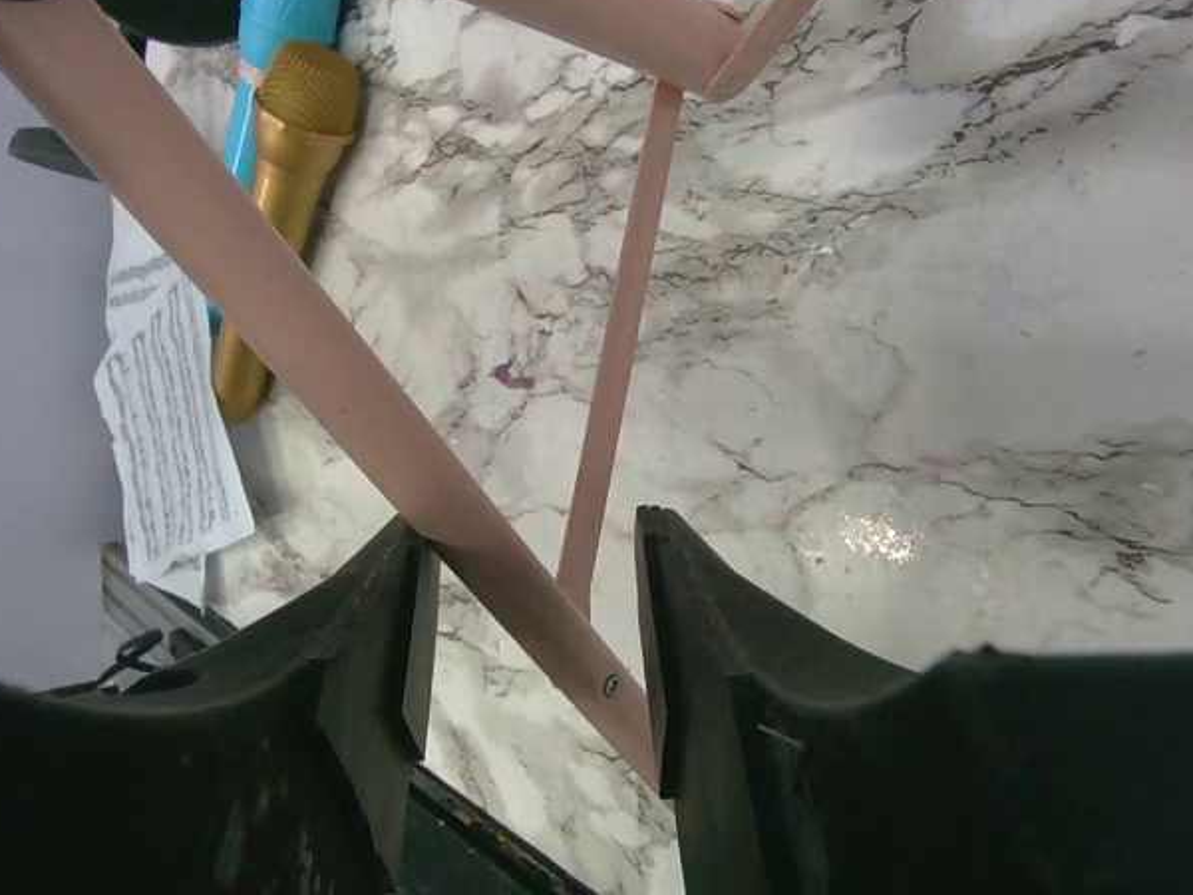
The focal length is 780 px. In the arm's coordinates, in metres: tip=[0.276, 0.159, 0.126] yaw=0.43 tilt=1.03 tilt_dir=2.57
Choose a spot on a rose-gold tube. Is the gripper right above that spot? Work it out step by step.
Rose-gold tube: at (54, 44)
Spot straight below the gripper: (828, 465)
Gap right in the image ≈ 0.001 m
Gap up in the image ≈ 0.067 m
Image right, in the arm's axes = (cos(yaw), sin(yaw)) = (cos(0.43), sin(0.43)) = (0.909, 0.417)
Image up, in the arm's axes = (-sin(yaw), cos(yaw)) = (-0.417, 0.909)
Move = gap right × image right + gap up × image up = 0.001 × (0.909, 0.417) + 0.067 × (-0.417, 0.909) = (-0.027, 0.061) m
Goal = tip + move = (0.276, 0.159) + (-0.027, 0.061) = (0.249, 0.220) m
Length of the move = √((-0.027)² + 0.061²) = 0.067 m
Lined up (within 0.02 m)? 0.067 ≥ 0.02, so no
